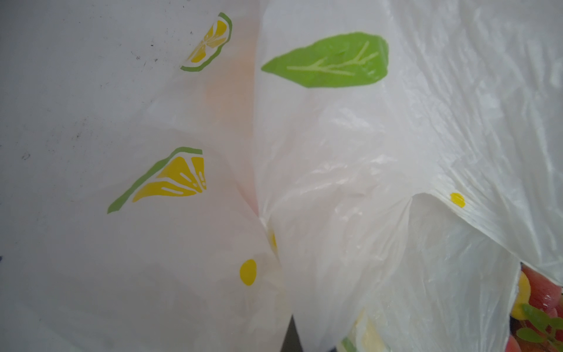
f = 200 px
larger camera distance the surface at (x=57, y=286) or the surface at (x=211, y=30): the surface at (x=211, y=30)
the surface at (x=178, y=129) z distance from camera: 7.9 inches
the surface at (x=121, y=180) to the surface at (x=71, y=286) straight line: 3.2 inches
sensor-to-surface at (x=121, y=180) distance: 6.8 inches
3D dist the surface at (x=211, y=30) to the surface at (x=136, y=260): 9.8 inches
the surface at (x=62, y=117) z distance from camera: 6.7 inches
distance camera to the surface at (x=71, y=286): 5.9 inches
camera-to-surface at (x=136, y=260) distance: 6.5 inches
